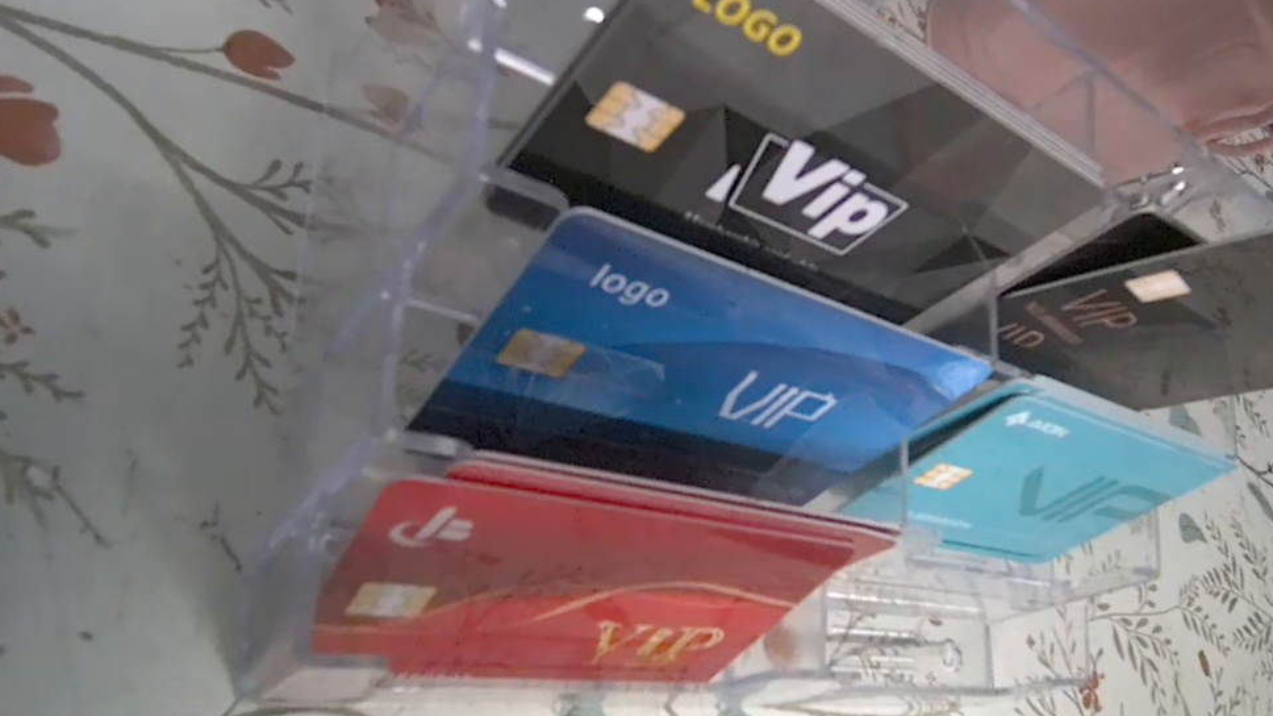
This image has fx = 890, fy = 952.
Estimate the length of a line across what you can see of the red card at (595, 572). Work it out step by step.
Physical span ≈ 7.9 cm
Opposite edges: (339, 565), (825, 579)
Span in pixels = √((825 - 339)² + (579 - 565)²) = 486 px
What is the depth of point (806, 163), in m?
0.13
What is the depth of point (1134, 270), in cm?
15.8
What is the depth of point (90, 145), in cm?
14.1
